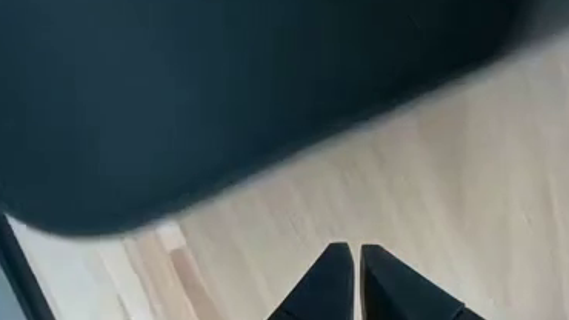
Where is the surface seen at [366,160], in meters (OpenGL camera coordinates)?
(0.047, -0.001, -0.284)

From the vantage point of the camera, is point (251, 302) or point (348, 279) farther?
point (251, 302)

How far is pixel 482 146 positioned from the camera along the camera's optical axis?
0.880 ft

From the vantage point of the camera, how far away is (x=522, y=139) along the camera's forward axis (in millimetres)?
263

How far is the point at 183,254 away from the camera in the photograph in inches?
12.41

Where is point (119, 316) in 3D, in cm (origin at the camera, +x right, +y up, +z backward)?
(-10.7, -10.2, -33.0)

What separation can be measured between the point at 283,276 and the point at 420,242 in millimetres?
84

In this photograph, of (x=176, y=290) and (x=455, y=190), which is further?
(x=176, y=290)

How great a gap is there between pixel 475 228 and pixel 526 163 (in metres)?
0.045

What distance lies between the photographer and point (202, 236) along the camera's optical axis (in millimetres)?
311

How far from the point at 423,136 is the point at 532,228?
0.079 meters

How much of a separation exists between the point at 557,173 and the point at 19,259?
340 mm

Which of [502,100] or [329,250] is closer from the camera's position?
[329,250]

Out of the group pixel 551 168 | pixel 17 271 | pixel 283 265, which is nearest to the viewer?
pixel 551 168

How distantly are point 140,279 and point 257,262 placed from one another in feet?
0.259

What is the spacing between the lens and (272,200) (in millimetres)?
298

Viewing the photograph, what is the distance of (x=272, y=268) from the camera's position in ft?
0.994

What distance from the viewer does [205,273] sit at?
313 mm

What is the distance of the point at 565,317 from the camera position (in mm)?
267

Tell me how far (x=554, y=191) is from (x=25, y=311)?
344 millimetres

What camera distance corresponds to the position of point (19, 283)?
345 mm

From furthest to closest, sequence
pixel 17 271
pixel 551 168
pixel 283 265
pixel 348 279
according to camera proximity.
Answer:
pixel 17 271 > pixel 283 265 > pixel 551 168 > pixel 348 279

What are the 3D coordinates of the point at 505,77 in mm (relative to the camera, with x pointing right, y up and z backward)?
(118, 44, -262)
